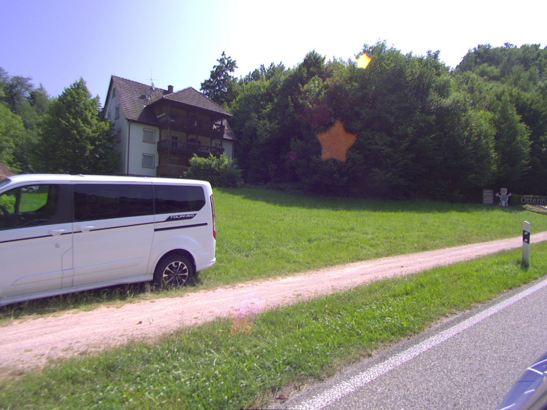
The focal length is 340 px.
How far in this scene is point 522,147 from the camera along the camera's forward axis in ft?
116

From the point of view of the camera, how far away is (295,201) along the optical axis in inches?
1105

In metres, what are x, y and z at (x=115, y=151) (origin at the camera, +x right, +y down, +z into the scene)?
(-17.36, -5.65, 36.90)

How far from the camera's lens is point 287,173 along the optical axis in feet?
133

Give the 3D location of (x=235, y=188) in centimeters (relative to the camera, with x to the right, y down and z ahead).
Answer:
(-385, -163, 3375)

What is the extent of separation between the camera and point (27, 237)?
4713mm

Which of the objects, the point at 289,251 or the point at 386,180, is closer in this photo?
the point at 289,251

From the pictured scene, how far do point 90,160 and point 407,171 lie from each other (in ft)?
102

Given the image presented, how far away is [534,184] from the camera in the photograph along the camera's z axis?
1589 inches

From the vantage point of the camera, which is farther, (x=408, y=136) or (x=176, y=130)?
(x=176, y=130)

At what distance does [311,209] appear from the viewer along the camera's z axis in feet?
80.0

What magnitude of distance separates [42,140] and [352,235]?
117ft

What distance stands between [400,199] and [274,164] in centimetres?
1567

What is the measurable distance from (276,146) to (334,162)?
1282 centimetres

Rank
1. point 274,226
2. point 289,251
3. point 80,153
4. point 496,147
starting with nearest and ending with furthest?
point 289,251 → point 274,226 → point 80,153 → point 496,147

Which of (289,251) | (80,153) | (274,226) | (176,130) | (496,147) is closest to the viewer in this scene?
(289,251)

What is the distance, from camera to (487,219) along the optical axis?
21.9 meters

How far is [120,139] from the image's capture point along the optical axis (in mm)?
38000

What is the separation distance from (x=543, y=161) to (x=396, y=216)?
3478 centimetres

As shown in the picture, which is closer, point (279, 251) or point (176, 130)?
point (279, 251)

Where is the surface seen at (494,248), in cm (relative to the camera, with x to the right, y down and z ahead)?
(721, 137, 1123)

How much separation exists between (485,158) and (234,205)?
85.3 ft

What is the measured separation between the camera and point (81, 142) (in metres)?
38.6
